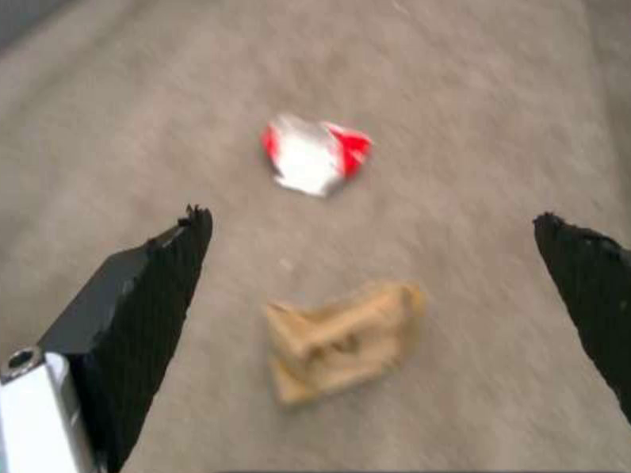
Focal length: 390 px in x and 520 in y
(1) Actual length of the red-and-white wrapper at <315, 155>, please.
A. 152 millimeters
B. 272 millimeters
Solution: A
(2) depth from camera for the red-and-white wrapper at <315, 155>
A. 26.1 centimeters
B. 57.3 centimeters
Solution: B
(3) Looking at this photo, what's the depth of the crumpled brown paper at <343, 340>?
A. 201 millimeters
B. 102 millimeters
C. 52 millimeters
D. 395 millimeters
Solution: D
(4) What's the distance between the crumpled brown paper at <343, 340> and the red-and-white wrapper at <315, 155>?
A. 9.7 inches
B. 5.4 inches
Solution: A
